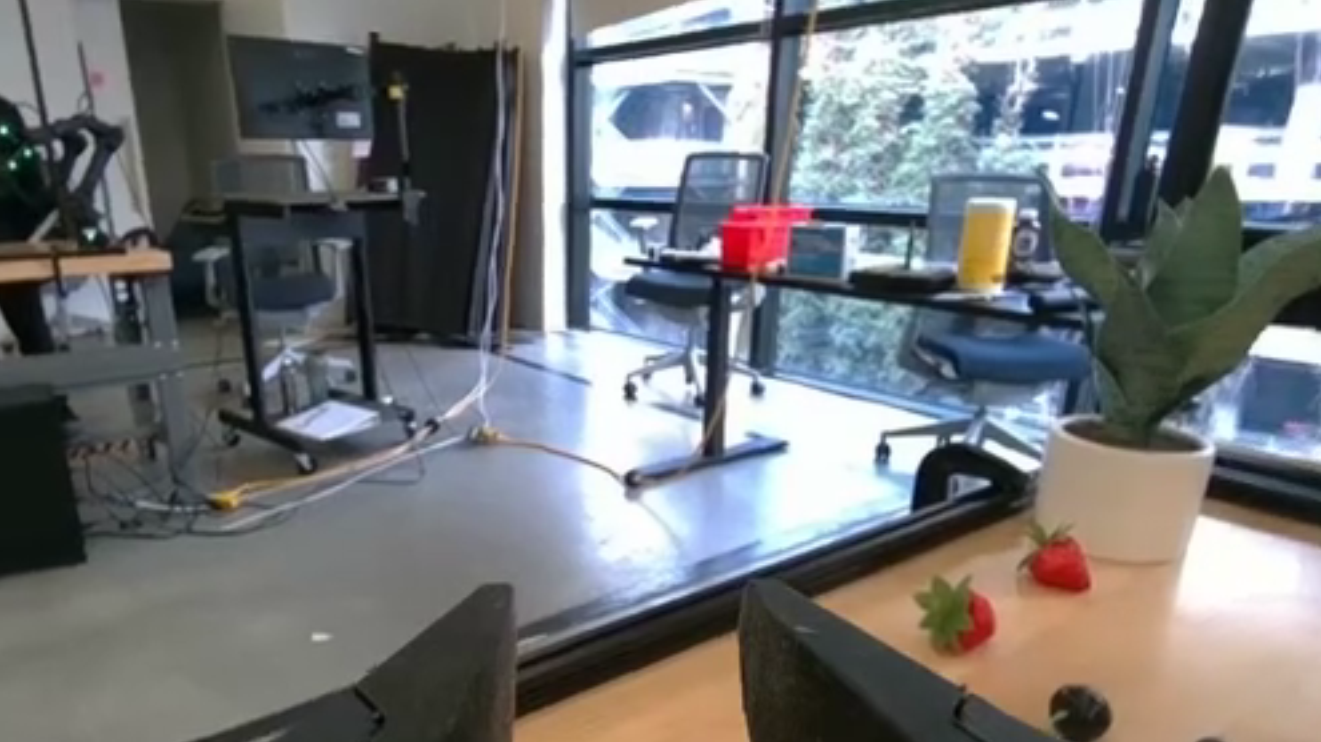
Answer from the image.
Query: What sign is the strawberry @ (959, 617)'s horizontal offset from centre if leftward counts as positive, positive or negative?
Result: negative
Query: The strawberry @ (959, 617) lands on which side, right or left, if the image is flipped top-to-bottom?
Result: right
